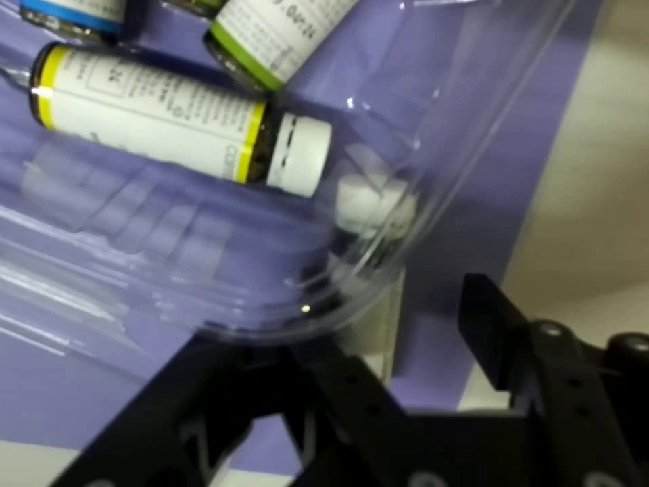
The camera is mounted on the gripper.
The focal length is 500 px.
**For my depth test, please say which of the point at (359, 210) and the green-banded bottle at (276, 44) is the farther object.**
the point at (359, 210)

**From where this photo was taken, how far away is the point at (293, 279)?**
~16.7 centimeters

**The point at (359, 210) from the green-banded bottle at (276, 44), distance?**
~5.4 centimeters

